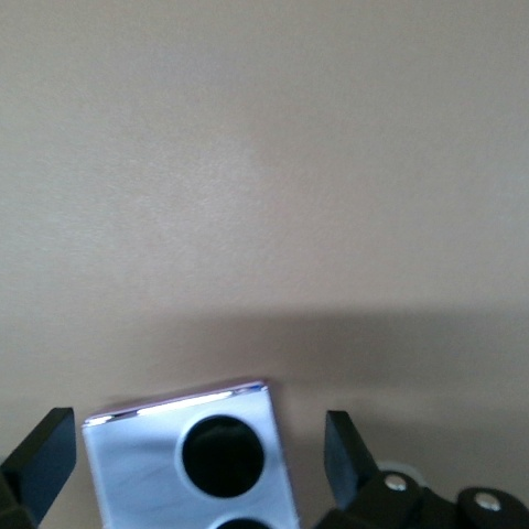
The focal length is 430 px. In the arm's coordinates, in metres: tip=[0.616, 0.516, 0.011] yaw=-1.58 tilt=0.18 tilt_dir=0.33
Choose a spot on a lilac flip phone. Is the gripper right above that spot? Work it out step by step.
Lilac flip phone: at (190, 463)
Where the gripper would land: (204, 420)
Offset right in the image ≈ -0.005 m
Offset up in the image ≈ -0.016 m
Image right, in the arm's axes = (cos(yaw), sin(yaw)) = (cos(-1.58), sin(-1.58)) = (-0.009, -1.000)
Image up, in the arm's axes = (-sin(yaw), cos(yaw)) = (1.000, -0.009)
Move = offset right · image right + offset up · image up = -0.005 · (-0.009, -1.000) + (-0.016) · (1.000, -0.009) = (-0.016, 0.005) m
Goal = tip + move = (0.616, 0.516) + (-0.016, 0.005) = (0.600, 0.521) m
Length of the move = √((-0.016)² + 0.005²) = 0.017 m
Lined up (within 0.02 m)? 0.017 < 0.02, so yes
